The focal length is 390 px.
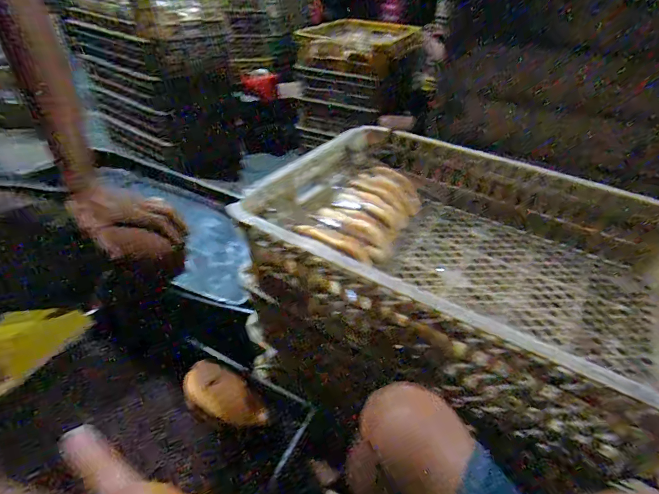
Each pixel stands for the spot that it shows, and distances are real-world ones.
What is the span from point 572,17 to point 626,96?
160mm

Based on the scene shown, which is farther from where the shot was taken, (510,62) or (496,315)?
(510,62)

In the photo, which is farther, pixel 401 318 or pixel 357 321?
pixel 357 321

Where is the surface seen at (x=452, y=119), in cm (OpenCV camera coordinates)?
(35.4, -36.7, 110.9)

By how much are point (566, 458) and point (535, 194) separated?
1.463ft

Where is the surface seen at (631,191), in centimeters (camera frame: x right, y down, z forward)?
(46.9, -8.6, 59.0)

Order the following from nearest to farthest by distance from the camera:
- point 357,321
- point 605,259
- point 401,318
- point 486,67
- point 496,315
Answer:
point 401,318 → point 357,321 → point 496,315 → point 605,259 → point 486,67

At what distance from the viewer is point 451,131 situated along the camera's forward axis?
3.746ft

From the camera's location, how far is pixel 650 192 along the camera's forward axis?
561 millimetres

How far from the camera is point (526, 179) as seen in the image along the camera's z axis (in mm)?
694

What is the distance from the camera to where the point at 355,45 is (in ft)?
4.936

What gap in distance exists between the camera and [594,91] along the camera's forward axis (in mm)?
581

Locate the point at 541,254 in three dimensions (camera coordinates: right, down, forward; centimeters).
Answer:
(36.5, 1.3, 65.9)

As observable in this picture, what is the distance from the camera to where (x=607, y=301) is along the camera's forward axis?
0.573m

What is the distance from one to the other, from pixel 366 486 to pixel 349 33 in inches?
59.20

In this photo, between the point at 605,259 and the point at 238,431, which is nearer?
the point at 238,431

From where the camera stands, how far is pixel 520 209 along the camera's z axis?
722 mm

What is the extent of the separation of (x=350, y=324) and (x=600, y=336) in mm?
344

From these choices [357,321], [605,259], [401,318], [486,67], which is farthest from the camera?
[486,67]

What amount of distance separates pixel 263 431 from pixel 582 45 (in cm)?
73.0

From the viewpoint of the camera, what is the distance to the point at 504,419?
44.1 cm

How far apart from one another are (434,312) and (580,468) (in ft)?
0.722

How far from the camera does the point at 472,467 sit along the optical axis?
0.359 meters
